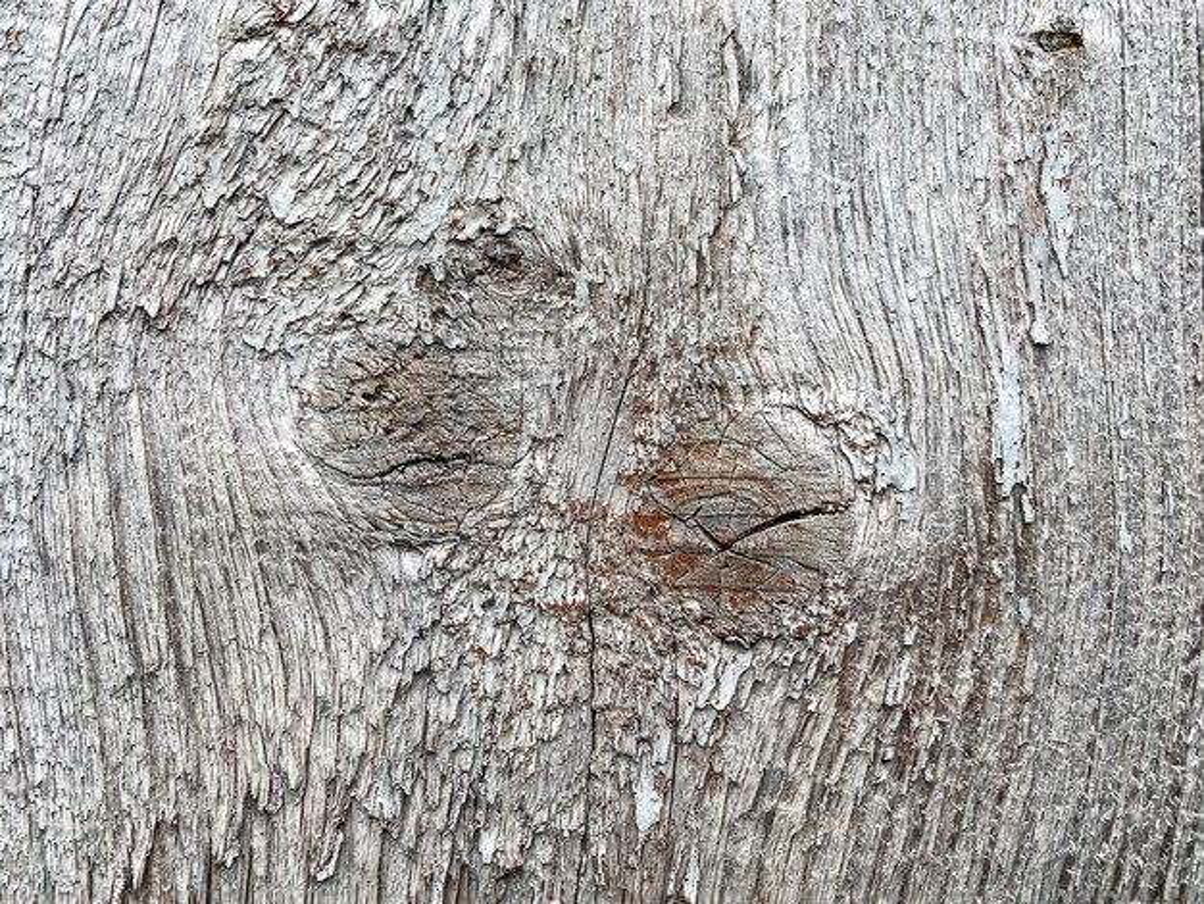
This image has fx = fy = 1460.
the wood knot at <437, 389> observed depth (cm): 22.1
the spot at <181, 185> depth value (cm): 22.3
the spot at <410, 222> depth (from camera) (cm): 22.1
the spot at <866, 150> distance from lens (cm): 22.2
